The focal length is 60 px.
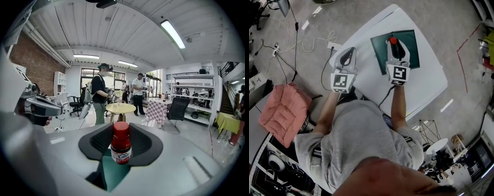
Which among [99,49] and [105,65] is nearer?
[105,65]

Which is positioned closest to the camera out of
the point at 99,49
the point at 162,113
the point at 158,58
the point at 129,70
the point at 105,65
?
the point at 105,65

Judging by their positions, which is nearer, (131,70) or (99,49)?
(99,49)

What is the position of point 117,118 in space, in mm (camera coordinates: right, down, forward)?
(-161, 831, 2099)

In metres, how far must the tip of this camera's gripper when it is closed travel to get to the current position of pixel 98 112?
1.137

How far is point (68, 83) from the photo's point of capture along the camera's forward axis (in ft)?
11.031

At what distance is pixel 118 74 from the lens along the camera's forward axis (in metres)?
4.858

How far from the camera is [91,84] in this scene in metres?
1.031

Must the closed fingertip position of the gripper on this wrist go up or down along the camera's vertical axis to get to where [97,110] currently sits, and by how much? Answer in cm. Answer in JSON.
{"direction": "down", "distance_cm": 23.8}

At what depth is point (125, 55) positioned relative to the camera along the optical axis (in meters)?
2.557

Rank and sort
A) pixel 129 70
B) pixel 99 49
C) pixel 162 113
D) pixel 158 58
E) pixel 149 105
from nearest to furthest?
pixel 162 113 < pixel 149 105 < pixel 99 49 < pixel 158 58 < pixel 129 70

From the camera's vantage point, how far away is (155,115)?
1596mm

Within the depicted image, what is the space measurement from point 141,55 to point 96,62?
119.96 inches

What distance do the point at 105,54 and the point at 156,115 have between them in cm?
359.0

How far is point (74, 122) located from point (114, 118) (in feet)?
4.709

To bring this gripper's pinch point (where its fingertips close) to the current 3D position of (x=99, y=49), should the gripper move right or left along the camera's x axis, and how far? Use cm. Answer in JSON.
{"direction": "left", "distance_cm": 94.5}

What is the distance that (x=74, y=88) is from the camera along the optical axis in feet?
11.824

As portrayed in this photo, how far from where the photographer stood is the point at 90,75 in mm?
4102

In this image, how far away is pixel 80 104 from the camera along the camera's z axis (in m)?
2.266

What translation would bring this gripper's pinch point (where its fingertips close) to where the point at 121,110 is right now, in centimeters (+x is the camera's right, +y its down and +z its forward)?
(0.6, 17.9, 81.0)

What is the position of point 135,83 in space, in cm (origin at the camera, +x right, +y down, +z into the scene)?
(55.6, -50.3, 223.4)

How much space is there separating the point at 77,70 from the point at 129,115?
469.3 centimetres

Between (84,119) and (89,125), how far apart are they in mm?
458

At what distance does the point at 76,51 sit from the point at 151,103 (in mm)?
4106

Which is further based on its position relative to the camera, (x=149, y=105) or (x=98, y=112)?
(x=149, y=105)

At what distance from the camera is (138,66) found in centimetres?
396.7

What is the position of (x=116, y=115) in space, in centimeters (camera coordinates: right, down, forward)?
(-21.4, 79.3, 239.6)
